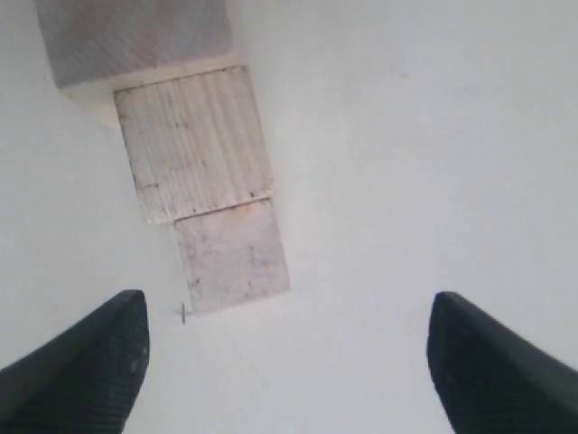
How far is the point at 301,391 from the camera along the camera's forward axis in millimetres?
224

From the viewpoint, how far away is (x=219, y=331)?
22.0cm

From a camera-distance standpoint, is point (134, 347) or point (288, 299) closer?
point (134, 347)

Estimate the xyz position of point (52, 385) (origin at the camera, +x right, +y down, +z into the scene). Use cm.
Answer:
(-3.9, 3.1, 7.5)

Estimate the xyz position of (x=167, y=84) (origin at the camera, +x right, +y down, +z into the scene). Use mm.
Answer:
(-42, -40, 157)

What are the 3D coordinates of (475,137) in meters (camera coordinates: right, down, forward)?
(0.095, -0.031, 0.228)

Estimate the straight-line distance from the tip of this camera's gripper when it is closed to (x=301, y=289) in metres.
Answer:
0.104

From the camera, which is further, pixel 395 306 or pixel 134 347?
pixel 395 306

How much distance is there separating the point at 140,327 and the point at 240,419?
13.4cm

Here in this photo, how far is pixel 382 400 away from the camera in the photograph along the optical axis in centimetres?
22.9

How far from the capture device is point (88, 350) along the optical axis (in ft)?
0.286

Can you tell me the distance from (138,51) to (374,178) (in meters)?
0.126

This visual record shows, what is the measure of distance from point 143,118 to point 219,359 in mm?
126

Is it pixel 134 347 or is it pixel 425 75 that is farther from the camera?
pixel 425 75

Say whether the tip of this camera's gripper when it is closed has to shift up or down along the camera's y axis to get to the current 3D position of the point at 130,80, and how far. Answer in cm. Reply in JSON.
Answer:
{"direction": "up", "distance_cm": 7.3}

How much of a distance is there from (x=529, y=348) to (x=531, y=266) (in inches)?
6.44

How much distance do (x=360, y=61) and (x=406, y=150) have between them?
5.0 cm

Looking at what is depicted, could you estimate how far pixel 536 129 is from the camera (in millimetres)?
230

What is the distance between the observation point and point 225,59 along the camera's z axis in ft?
0.500

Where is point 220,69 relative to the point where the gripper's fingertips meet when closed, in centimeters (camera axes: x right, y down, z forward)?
(-2.5, -7.9, 3.7)

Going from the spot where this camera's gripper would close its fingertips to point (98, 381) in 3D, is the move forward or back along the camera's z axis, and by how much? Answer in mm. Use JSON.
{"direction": "back", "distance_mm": 28}

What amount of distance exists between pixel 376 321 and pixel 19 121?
0.198 m

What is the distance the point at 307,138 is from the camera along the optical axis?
221 mm

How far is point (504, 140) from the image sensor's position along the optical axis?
0.752 feet

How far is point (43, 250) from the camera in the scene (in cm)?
21.3
